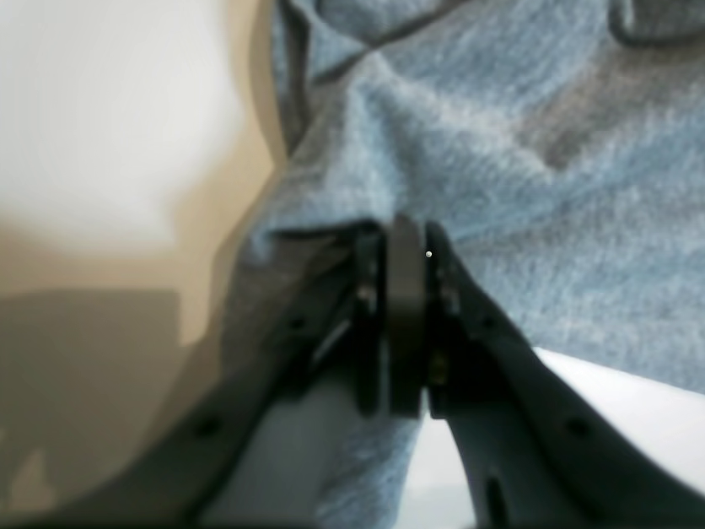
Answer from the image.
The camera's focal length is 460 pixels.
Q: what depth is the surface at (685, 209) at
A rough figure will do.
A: 5 inches
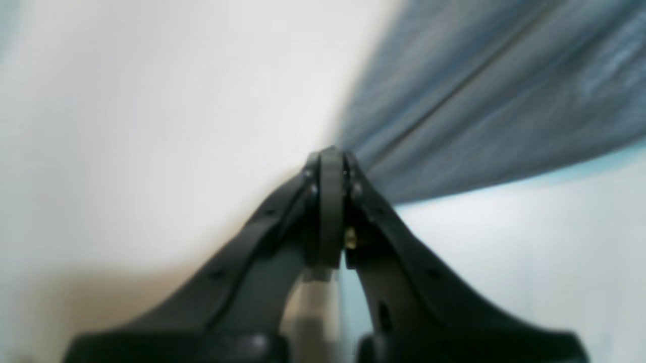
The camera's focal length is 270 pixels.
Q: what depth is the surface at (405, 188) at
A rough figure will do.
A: 4 inches
